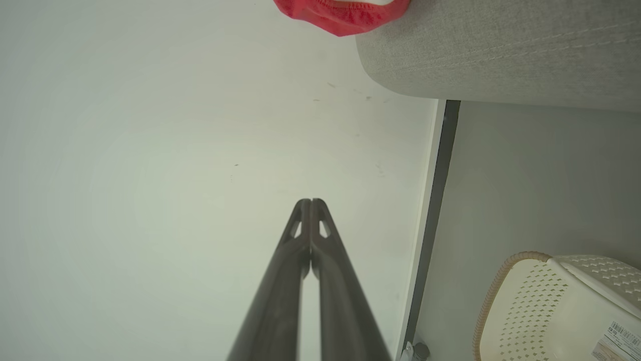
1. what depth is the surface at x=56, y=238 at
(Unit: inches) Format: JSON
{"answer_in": 21.8}
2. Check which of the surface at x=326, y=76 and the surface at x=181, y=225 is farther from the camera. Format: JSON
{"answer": "surface at x=181, y=225"}
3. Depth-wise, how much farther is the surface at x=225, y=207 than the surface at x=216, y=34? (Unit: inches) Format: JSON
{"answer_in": 6.5}
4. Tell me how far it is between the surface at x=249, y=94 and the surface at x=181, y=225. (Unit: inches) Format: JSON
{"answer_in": 15.2}
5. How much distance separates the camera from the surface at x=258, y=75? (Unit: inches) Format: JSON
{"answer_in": 21.1}
